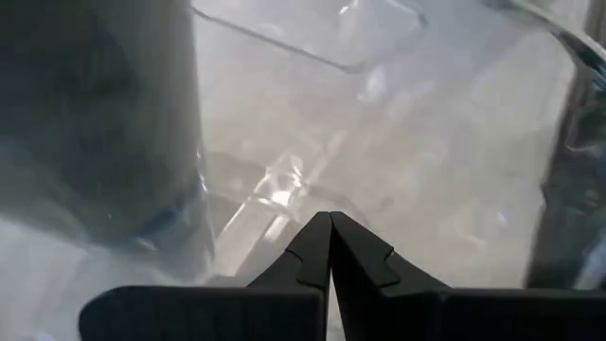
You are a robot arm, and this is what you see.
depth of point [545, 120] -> The camera is 8.9 inches from point [545, 120].
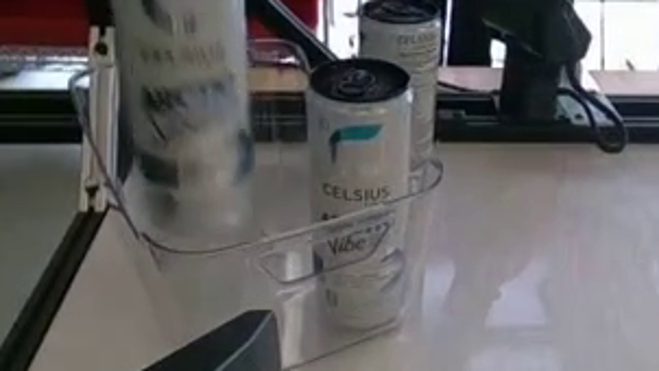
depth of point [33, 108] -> The camera is 27.9 inches from point [33, 108].
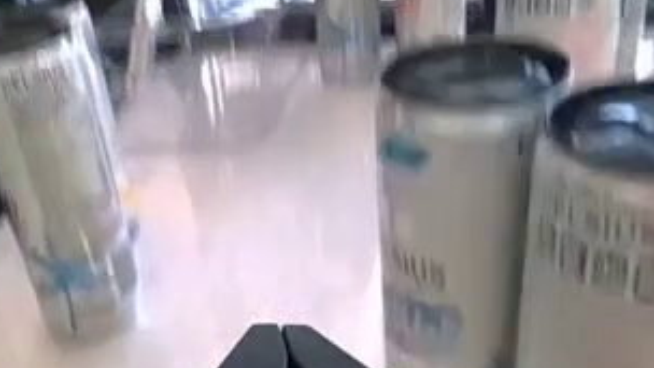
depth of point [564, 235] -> The camera is 7.0 inches from point [564, 235].
